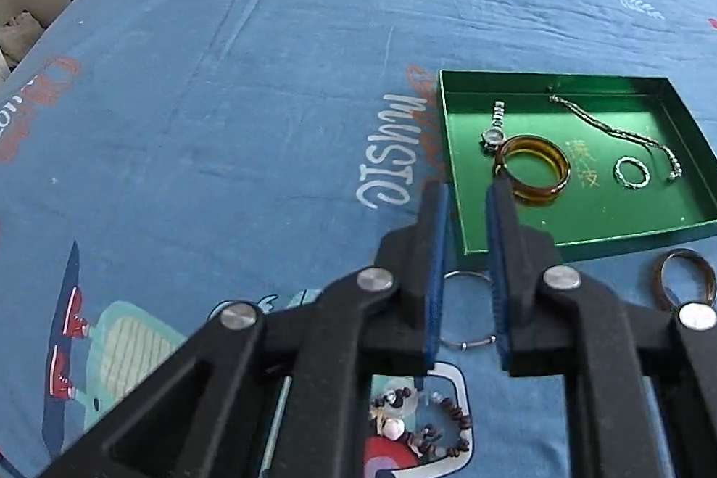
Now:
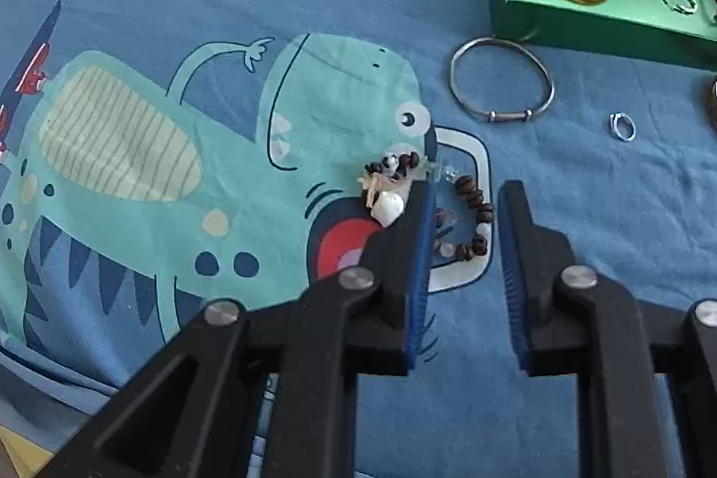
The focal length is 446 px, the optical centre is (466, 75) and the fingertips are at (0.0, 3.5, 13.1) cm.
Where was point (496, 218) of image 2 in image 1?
[474, 426]
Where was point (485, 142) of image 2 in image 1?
[460, 367]
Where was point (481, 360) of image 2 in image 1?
out of view
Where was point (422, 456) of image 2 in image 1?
out of view
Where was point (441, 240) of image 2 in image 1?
[433, 445]
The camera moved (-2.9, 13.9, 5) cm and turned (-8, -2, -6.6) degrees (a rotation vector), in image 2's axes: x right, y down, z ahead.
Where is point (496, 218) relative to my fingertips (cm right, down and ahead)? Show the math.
Match in image 1: (474, 426)
Lens distortion: too large to triangulate
Estimated depth ≈ 23.6 cm
Right of the camera ≈ 1.6 cm
Down from the camera ≈ 7.8 cm
Offset = (right, down, depth) − fingertips = (1.6, 7.8, 23.6) − (0.0, 3.5, 13.1) = (1.6, 4.3, 10.5) cm
Between the fingers? no
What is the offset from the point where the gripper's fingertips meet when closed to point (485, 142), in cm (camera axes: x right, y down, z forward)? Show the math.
Match in image 1: (460, 367)
Lens distortion: too large to triangulate
Estimated depth ≈ 26.4 cm
Right of the camera = (x − centre x) × depth ÷ focal length = (485 − 466) × 26.4 ÷ 446 = 1.1 cm
Down from the camera = (y − centre y) × depth ÷ focal length = (142 − 75) × 26.4 ÷ 446 = 4.0 cm
Offset = (right, down, depth) − fingertips = (1.1, 4.0, 26.4) − (0.0, 3.5, 13.1) = (1.1, 0.5, 13.3) cm
Between the fingers? no
